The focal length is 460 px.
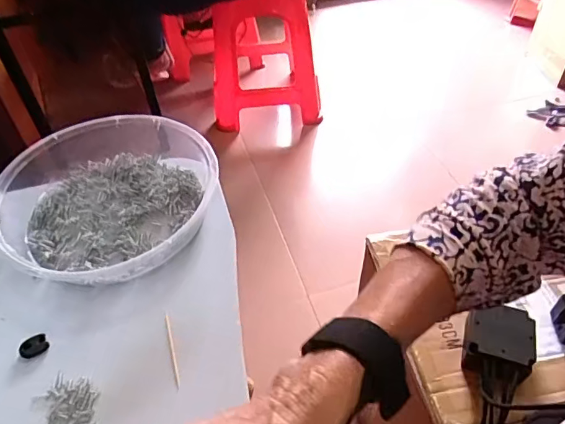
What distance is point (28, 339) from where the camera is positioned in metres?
0.35

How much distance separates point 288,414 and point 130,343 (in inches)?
6.88

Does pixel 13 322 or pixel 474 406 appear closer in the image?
pixel 13 322

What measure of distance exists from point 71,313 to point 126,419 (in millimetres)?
101

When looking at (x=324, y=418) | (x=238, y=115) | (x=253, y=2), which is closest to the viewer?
(x=324, y=418)

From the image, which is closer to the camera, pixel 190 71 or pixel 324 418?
pixel 324 418

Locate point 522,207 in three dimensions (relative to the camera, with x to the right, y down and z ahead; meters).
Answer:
(0.155, -0.003, 0.293)

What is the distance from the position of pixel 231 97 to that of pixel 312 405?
1.63m

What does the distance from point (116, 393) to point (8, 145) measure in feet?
4.14

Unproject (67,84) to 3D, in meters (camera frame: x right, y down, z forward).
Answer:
(-0.796, -0.473, 1.763)

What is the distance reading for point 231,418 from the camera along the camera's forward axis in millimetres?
214

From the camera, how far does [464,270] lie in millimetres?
281

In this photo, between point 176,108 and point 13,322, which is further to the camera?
point 176,108

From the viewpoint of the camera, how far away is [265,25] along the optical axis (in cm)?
220.4

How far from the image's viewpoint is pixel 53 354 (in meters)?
0.34

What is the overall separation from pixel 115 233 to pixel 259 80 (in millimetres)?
2080

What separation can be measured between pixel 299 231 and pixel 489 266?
1.74 m

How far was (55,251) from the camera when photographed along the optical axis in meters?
0.40

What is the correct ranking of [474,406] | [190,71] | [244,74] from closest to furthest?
[474,406], [190,71], [244,74]

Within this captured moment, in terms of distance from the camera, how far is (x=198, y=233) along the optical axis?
0.40 meters

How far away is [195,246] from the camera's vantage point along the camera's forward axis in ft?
1.29

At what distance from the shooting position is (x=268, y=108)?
1828mm

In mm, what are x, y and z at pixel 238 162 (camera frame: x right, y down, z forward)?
(-162, -184, 1725)
